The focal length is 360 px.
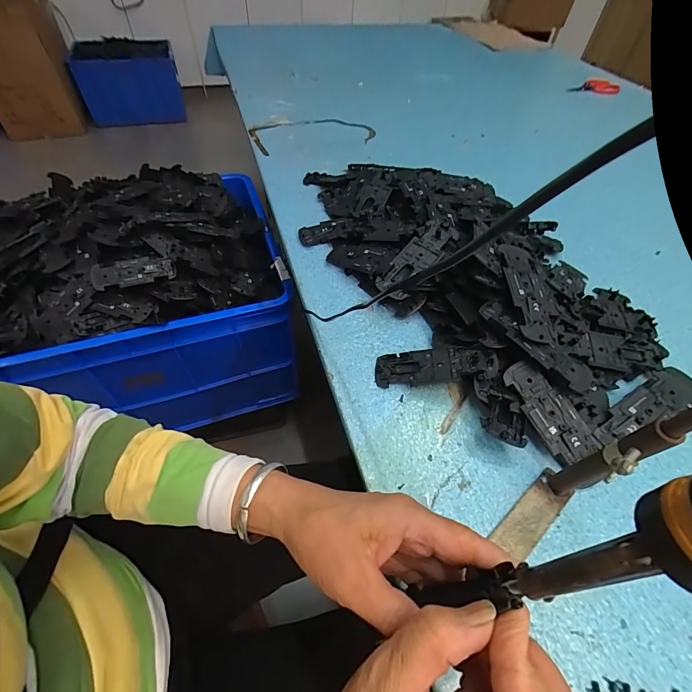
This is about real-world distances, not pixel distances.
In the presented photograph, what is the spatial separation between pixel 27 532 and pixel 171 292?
1.245 ft

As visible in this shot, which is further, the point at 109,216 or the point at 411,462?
the point at 109,216

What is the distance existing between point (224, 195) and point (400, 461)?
62.3cm

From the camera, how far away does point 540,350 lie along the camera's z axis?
358 millimetres

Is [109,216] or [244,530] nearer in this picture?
[244,530]

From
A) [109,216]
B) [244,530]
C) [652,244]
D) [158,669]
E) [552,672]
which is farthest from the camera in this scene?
[109,216]

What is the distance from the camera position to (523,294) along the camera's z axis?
38.0 cm

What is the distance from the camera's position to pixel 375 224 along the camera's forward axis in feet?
1.70

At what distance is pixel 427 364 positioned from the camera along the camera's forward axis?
0.39 metres

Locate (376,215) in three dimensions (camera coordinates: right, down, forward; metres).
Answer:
(0.046, -0.194, 0.536)

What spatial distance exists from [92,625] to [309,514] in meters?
0.23

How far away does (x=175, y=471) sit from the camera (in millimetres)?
261

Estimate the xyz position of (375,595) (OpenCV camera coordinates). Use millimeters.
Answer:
(16, 131, 190)

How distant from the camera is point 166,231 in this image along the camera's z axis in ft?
2.09

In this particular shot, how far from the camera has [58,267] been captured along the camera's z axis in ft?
2.01

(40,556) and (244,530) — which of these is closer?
(244,530)

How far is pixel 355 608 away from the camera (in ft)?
0.62

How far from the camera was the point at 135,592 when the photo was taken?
1.096 feet

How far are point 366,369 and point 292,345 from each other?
1.266 ft

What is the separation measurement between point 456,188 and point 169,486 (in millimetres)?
597

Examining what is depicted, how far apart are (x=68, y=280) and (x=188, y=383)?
26.1cm

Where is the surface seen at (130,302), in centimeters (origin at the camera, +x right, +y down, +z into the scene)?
(-36.2, -7.3, 60.6)

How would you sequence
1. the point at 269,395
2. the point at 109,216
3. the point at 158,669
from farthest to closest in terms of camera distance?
the point at 269,395 → the point at 109,216 → the point at 158,669
